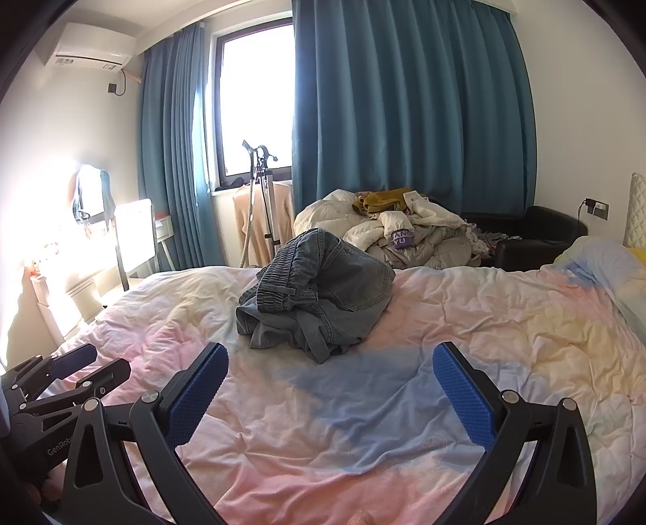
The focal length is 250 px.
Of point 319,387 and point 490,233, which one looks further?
point 490,233

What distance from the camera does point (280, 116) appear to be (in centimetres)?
144.0

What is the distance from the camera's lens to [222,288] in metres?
0.558

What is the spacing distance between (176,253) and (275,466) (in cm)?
188.5

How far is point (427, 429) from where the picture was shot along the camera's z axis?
243 millimetres

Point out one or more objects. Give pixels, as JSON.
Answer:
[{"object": "armchair", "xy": [537, 238]}]

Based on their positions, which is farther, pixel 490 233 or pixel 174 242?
pixel 174 242

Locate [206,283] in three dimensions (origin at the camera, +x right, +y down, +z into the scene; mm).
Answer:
(-308, 32, 567)

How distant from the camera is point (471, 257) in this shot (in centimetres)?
102.1

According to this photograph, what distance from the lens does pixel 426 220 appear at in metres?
1.024

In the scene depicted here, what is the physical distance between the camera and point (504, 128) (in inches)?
44.56

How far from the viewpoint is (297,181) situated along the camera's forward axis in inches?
55.94

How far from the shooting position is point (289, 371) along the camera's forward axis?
362 mm

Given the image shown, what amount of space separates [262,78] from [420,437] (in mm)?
2015

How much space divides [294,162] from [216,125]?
768 mm

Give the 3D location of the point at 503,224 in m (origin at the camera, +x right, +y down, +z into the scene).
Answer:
(1.181, -0.317, 1.344)

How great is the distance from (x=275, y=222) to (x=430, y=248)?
2.690 feet

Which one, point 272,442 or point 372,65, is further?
point 372,65
